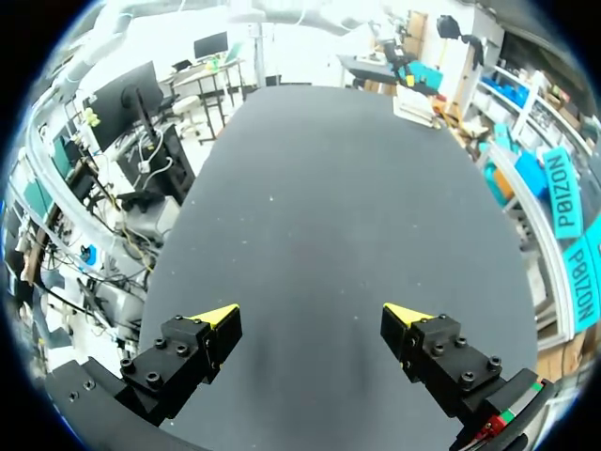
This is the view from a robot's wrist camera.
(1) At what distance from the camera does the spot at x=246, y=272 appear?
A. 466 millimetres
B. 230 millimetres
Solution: B. 230 millimetres
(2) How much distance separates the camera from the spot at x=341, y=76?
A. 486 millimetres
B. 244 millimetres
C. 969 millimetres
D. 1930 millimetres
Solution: D. 1930 millimetres
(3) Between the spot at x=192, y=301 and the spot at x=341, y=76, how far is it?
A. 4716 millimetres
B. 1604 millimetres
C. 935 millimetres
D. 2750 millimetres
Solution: D. 2750 millimetres
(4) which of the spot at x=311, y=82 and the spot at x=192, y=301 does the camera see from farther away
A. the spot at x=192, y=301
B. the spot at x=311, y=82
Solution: B. the spot at x=311, y=82
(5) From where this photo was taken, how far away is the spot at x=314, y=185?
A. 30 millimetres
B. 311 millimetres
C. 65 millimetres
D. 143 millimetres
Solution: B. 311 millimetres
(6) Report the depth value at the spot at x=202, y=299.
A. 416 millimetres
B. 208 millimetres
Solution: B. 208 millimetres
